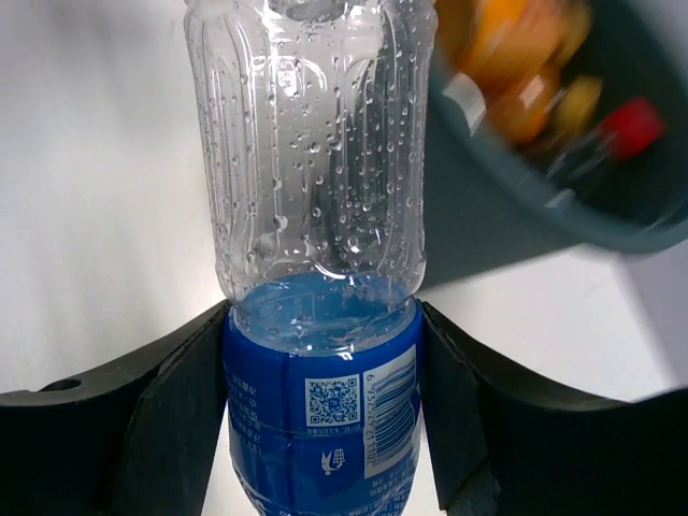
1. I'm trying to tell which is farther from the camera, the blue label at (318, 413) or the point at (531, 471).
The blue label at (318, 413)
2. Depth comparison between the point at (94, 373) and the point at (157, 147): which is farther?
The point at (157, 147)
3. Can you measure the point at (147, 229) to the point at (352, 401) in inches?
~12.3 inches
